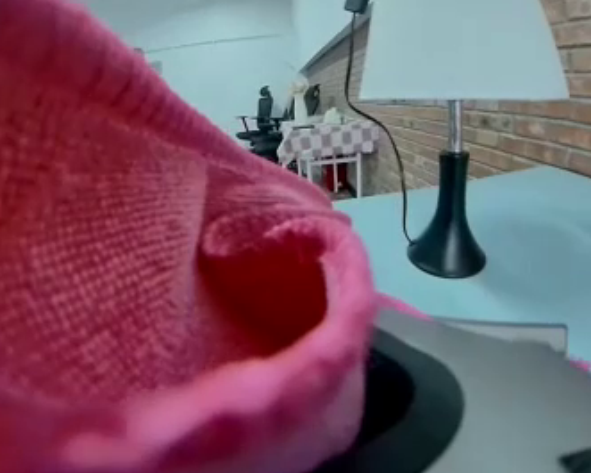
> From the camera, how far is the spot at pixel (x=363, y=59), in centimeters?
Looks like 154.4 cm.
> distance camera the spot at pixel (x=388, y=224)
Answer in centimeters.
I'd estimate 43.7 cm.
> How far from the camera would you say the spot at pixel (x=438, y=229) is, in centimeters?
About 31.3 cm.
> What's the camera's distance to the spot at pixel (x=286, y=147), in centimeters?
Roughly 155.6 cm.
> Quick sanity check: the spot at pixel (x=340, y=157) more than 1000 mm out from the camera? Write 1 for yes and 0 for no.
1
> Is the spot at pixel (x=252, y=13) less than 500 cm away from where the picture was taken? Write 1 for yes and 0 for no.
1
